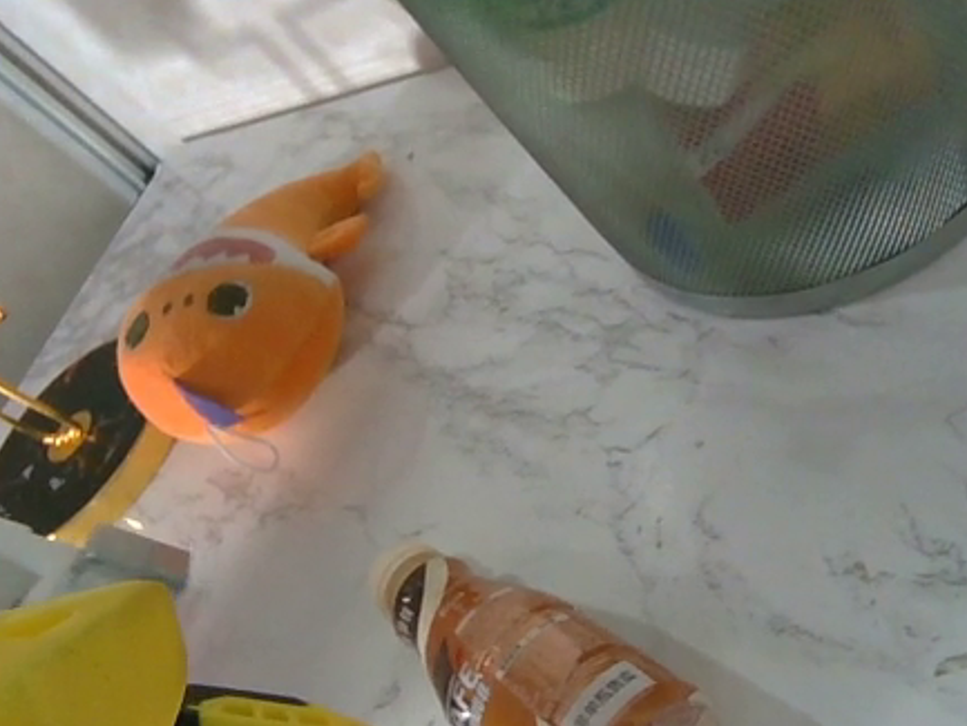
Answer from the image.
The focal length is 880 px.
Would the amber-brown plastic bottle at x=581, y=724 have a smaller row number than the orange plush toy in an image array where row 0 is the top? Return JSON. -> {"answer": "no"}
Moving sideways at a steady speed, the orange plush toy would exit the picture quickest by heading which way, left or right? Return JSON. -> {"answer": "left"}
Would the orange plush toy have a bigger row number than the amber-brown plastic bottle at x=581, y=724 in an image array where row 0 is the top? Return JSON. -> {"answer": "no"}
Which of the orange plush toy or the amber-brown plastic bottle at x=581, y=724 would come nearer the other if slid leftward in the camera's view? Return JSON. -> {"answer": "the amber-brown plastic bottle"}
